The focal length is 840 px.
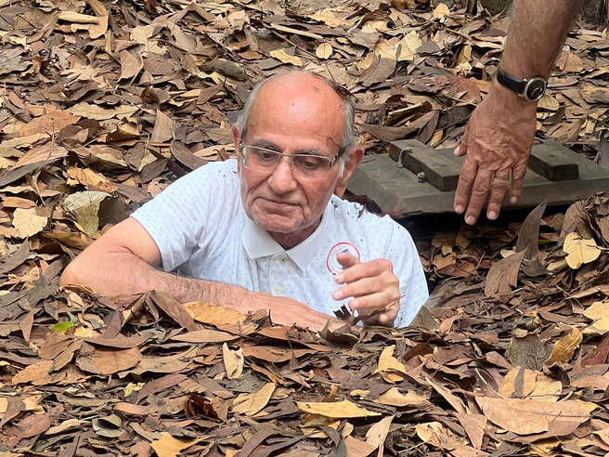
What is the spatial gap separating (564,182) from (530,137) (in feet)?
1.66

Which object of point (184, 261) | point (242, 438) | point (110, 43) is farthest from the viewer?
point (110, 43)

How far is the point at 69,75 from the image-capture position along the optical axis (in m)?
5.03

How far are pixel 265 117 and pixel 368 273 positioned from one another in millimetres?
740

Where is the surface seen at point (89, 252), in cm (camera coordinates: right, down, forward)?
(-82, 9, 323)

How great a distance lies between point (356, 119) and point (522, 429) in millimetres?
2909

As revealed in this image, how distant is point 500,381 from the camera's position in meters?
2.70

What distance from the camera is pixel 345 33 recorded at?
5690 millimetres

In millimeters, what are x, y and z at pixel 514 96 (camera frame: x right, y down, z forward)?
(946, -595, 3791)

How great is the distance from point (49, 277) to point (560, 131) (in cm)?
306

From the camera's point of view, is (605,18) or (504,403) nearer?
(504,403)

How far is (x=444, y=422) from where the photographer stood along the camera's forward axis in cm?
247

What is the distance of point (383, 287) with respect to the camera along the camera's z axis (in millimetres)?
3286

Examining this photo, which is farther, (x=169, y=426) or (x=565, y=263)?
(x=565, y=263)

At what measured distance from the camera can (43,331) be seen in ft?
9.48

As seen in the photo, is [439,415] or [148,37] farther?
[148,37]

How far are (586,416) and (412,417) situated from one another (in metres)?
0.51

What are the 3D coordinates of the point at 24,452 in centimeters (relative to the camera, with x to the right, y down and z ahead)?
(-75, 60, 227)

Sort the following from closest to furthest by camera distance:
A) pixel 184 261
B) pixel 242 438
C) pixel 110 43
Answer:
pixel 242 438, pixel 184 261, pixel 110 43

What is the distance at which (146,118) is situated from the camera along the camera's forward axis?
478cm

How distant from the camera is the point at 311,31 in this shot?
572 cm

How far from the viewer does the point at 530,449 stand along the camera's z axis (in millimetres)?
2389

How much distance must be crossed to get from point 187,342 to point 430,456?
3.06ft
